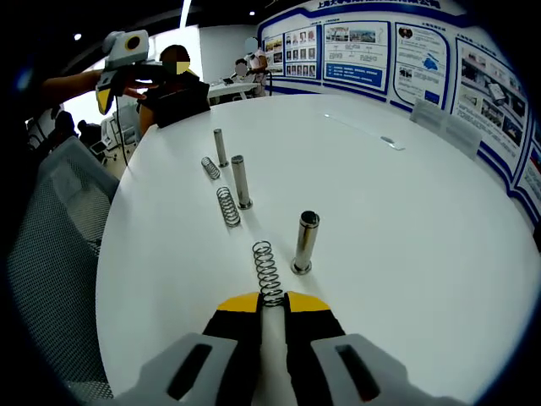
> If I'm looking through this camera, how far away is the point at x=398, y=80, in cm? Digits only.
124.0
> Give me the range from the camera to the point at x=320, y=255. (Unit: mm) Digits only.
144
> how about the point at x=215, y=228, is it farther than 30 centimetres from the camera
no
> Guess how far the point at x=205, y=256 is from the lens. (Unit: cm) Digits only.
14.6
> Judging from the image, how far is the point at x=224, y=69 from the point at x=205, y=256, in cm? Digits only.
496.1
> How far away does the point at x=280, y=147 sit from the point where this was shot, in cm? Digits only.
29.8
